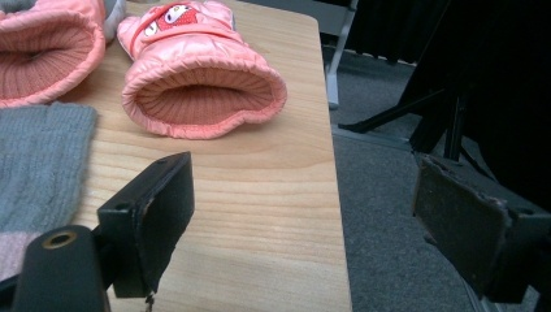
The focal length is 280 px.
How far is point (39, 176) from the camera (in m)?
0.13
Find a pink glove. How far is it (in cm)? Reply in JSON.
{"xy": [203, 87], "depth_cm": 17.6}
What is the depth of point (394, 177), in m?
1.14
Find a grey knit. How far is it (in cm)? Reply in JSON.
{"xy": [47, 133], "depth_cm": 15.2}
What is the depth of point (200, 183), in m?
0.16
